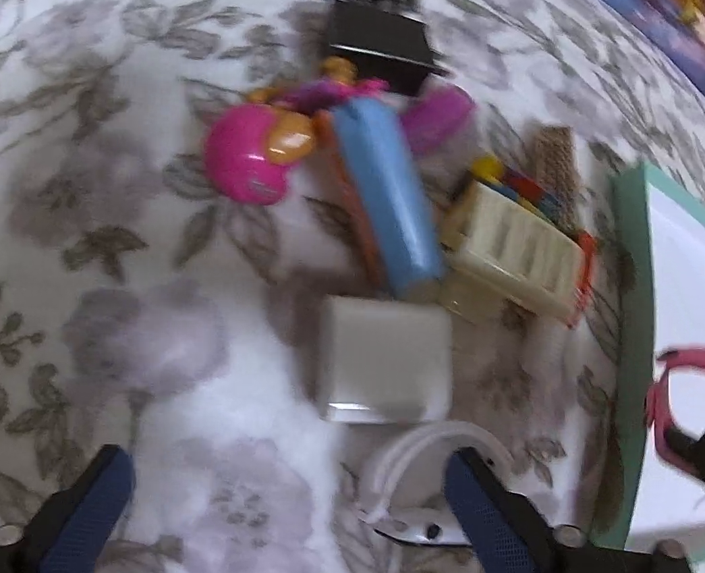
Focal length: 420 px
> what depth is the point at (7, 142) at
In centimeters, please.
14.0 cm.
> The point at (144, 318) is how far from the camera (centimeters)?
The depth is 13.9 cm.
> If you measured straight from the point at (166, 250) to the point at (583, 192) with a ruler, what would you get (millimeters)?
~221 mm
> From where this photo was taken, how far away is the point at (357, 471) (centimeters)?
That's 14.5 cm.
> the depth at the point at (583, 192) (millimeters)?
Looks like 213 mm.
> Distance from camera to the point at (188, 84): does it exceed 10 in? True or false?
false
